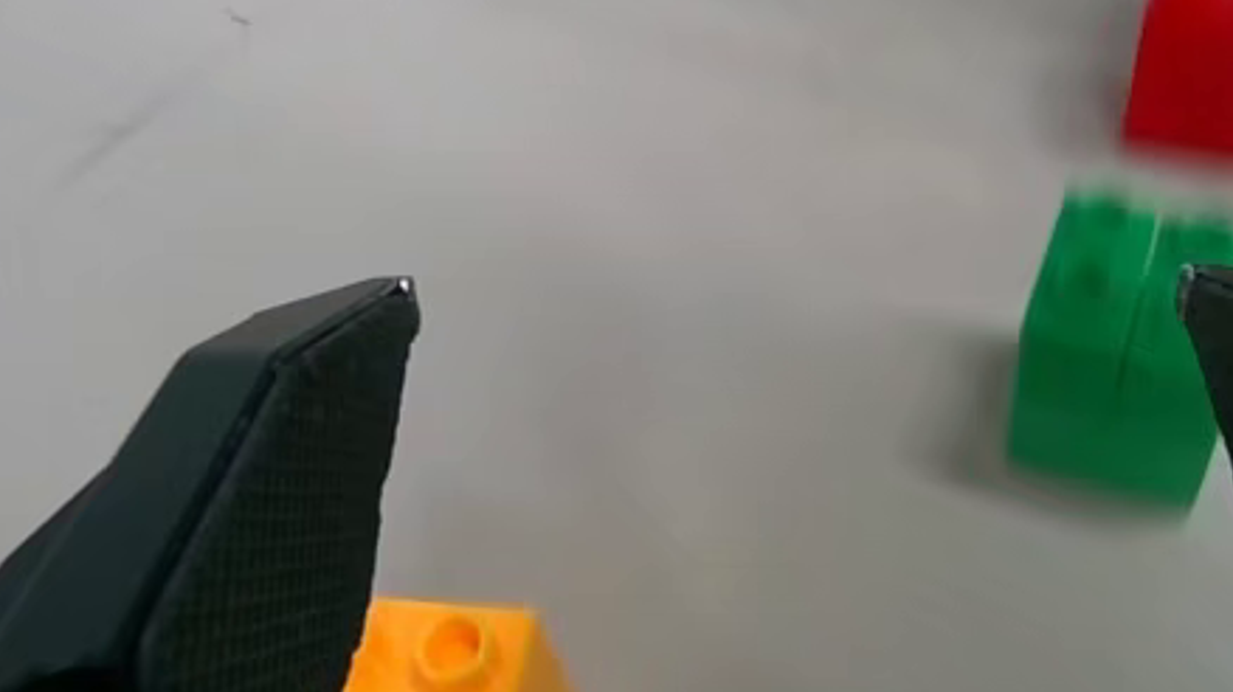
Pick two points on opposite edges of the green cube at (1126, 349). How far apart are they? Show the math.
Actual size ≈ 4.5 cm
Edge pixels: (1096, 485), (1157, 214)
Apparent size = √((1157 - 1096)² + (485 - 214)²) = 278 px
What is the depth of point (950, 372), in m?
0.21
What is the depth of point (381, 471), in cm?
9.4
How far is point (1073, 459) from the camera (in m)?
0.18
